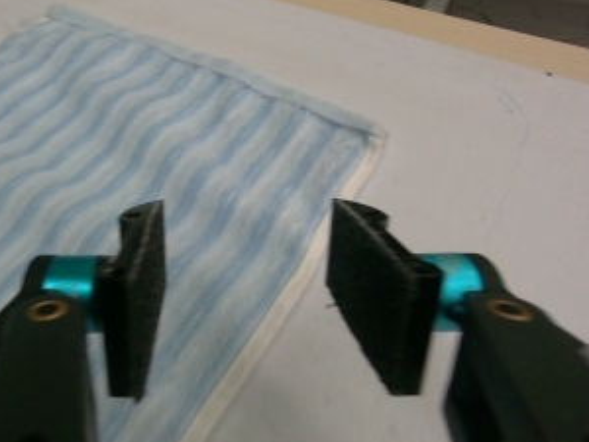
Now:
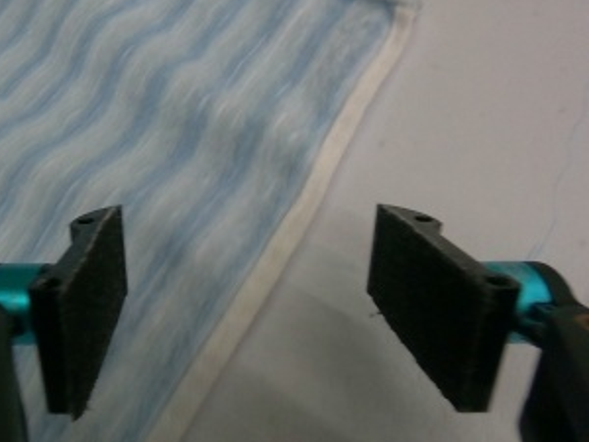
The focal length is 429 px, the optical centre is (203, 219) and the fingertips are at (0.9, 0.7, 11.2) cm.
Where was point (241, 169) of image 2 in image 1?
[256, 247]
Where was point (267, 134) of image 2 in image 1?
[276, 224]
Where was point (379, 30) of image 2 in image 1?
[357, 152]
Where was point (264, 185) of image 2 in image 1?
[272, 260]
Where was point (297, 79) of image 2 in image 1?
[297, 184]
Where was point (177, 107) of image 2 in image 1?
[211, 198]
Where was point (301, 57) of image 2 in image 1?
[301, 168]
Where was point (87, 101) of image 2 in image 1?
[142, 189]
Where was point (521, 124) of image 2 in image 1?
[454, 227]
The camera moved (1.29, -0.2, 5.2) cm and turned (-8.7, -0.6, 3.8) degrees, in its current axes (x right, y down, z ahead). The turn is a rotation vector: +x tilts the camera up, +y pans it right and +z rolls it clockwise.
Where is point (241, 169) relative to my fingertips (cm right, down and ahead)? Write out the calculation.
Match in image 1: (256, 247)
Lens distortion: small
Corrected for the turn = (256, 247) rotated by (8.7, 0.6, -3.8) degrees = (260, 178)
Shift in x = 260 − 241 = 19 px
Pixels from centre = 260 − 203 = 57 px
Depth = (focal length × move right − pixels from centre × move ahead) ÷ shift = (429 × 1.29 − 57 × 5.2) ÷ 19 = (553.41 − 296.4) ÷ 19 = 257.01 ÷ 19 = 13.5 cm
Right of the camera = (x − centre x) × depth ÷ focal length = (241 − 203) × 13.5 ÷ 429 = 1.2 cm
Down from the camera = (y − centre y) × depth ÷ focal length = (169 − 219) × 13.5 ÷ 429 = -1.6 cm
Offset = (right, down, depth) − fingertips = (1.2, -1.6, 13.5) − (0.9, 0.7, 11.2) = (0.3, -2.3, 2.3) cm
If I closed now, would that point be between the fingertips? no
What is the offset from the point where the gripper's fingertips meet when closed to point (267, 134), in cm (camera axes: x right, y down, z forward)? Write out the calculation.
Match in image 1: (276, 224)
Lens distortion: small
Corrected for the turn = (276, 224) rotated by (8.7, 0.6, -3.8) degrees = (279, 153)
Shift in y = 153 − 134 = 19 px
Pixels from centre = 153 − 219 = -66 px
Depth = (focal length × move down − pixels from centre × move ahead) ÷ shift = (429 × (-0.2) − (-66) × 5.2) ÷ 19 = (-85.8 − (-343.2)) ÷ 19 = 257.4 ÷ 19 = 13.5 cm
Right of the camera = (x − centre x) × depth ÷ focal length = (267 − 203) × 13.5 ÷ 429 = 2.0 cm
Down from the camera = (y − centre y) × depth ÷ focal length = (134 − 219) × 13.5 ÷ 429 = -2.7 cm
Offset = (right, down, depth) − fingertips = (2.0, -2.7, 13.5) − (0.9, 0.7, 11.2) = (1.1, -3.4, 2.3) cm
If I closed now, would that point be between the fingertips? no
